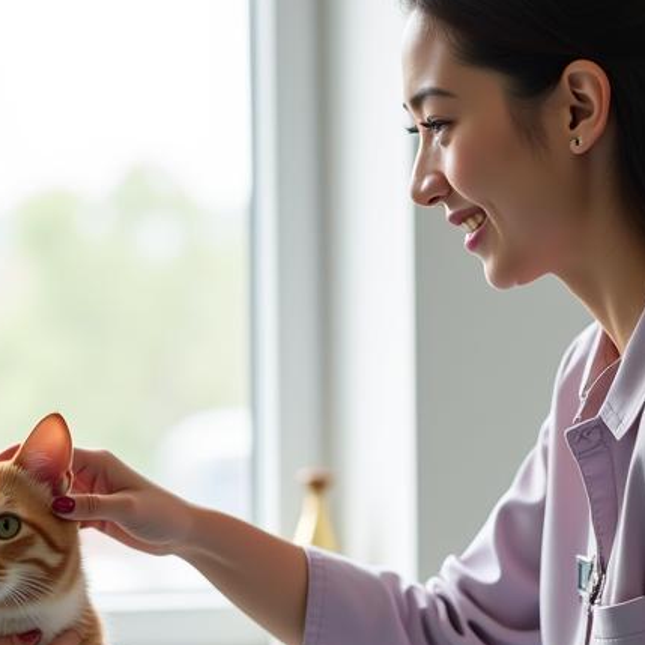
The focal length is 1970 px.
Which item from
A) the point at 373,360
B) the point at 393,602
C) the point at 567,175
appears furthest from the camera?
the point at 373,360

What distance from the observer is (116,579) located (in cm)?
344

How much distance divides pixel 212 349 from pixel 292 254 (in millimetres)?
220

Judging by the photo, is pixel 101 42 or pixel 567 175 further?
pixel 101 42

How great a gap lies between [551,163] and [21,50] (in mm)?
1861

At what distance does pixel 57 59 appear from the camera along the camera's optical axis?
11.4 feet

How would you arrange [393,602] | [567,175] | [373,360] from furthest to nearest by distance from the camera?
1. [373,360]
2. [393,602]
3. [567,175]

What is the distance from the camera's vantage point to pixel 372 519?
3.34 metres

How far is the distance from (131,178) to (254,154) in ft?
0.76

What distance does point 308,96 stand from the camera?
3.56 meters

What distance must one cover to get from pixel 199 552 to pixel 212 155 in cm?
161

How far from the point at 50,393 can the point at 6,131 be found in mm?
458

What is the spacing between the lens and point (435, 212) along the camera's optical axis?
321 cm

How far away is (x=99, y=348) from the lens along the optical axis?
345cm

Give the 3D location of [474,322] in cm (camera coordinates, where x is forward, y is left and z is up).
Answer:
(324, -24, 0)

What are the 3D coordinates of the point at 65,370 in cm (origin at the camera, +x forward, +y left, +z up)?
(342, 45, -8)

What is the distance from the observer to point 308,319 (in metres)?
3.52

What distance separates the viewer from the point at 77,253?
3449 mm

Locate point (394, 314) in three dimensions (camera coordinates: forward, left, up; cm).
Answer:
(328, -12, 1)

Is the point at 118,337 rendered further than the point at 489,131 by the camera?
Yes

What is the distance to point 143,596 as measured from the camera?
11.3 feet

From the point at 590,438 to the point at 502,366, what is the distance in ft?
5.28

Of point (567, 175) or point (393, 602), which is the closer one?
point (567, 175)
